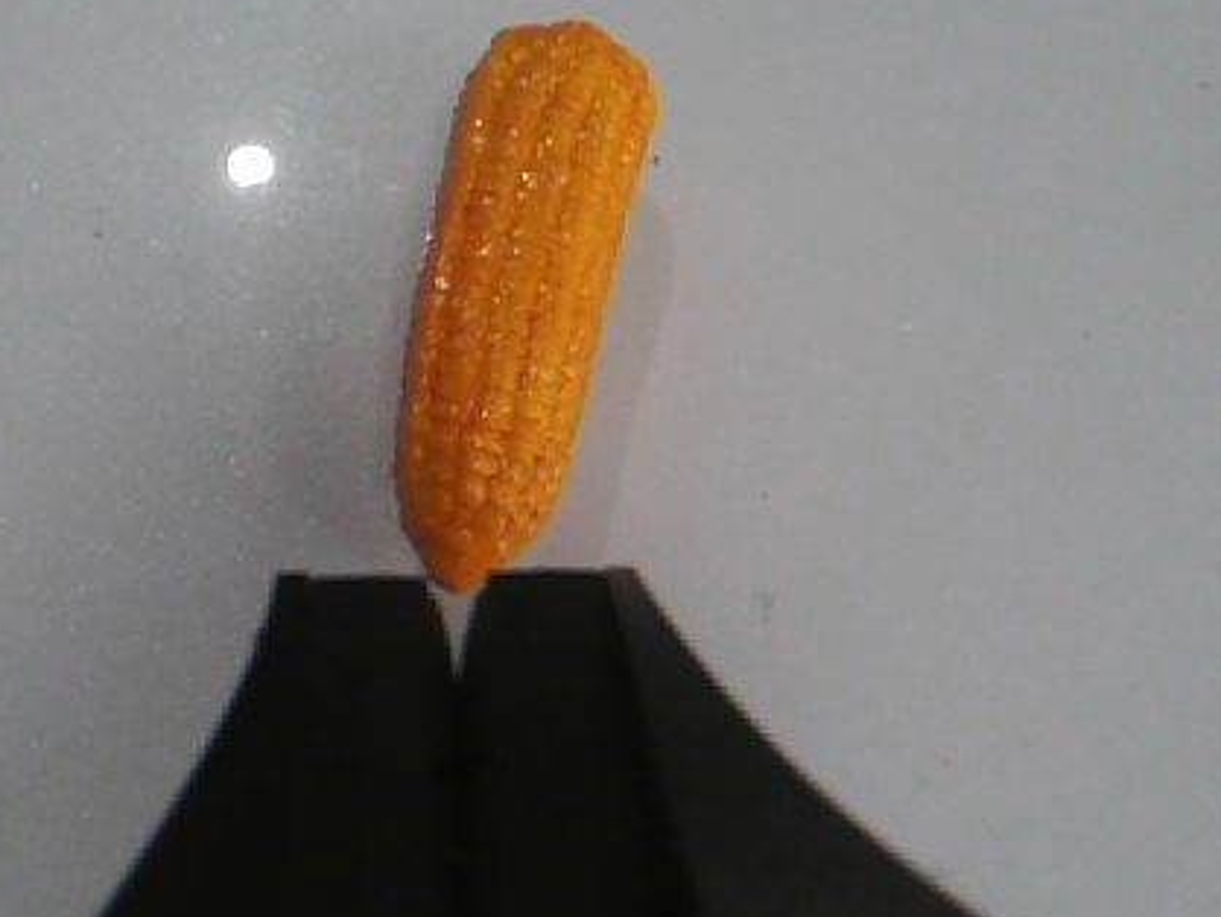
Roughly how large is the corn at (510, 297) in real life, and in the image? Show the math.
Physical span ≈ 13.3 cm
Edge pixels: (439, 582), (579, 21)
Span in pixels = √((579 − 439)² + (582 − 21)²) = 578 px
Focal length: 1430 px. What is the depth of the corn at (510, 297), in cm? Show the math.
Depth = focal length × physical span / span in pixels = 1430 × 13.3 / 578 = 32.9 cm
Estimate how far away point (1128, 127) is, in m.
0.372
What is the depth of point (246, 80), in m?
0.379
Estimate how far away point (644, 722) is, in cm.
9.1
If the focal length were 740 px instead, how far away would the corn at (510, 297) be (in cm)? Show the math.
Depth = focal length × physical span / span in pixels = 740 × 13.3 / 578 = 17.0 cm
